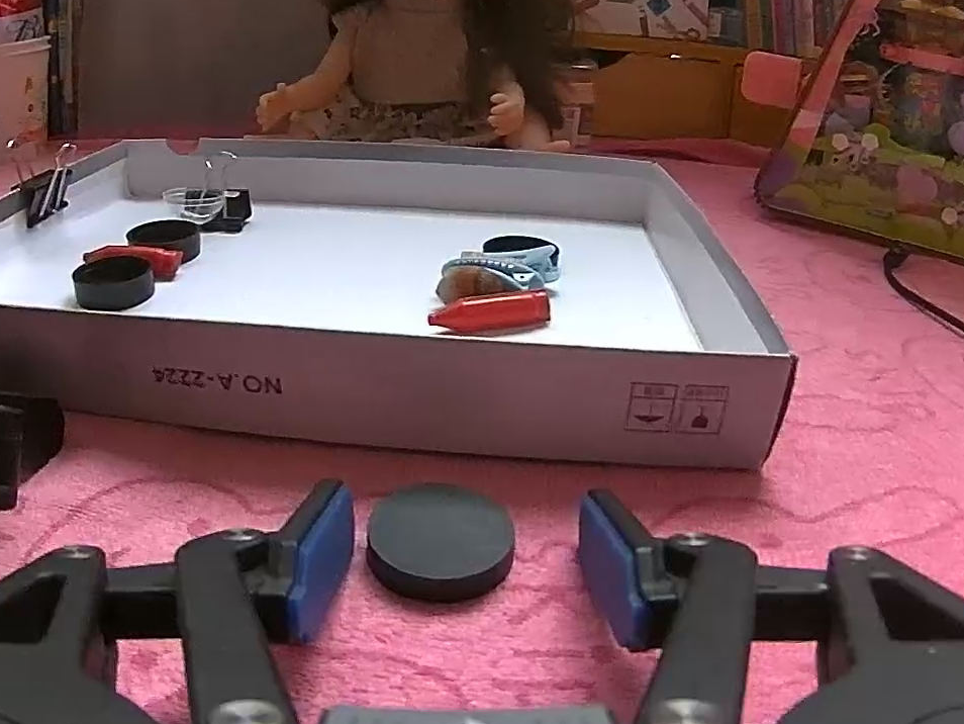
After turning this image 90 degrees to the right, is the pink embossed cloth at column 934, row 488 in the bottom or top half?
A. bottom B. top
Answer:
A
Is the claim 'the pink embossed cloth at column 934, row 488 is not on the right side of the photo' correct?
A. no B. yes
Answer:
A
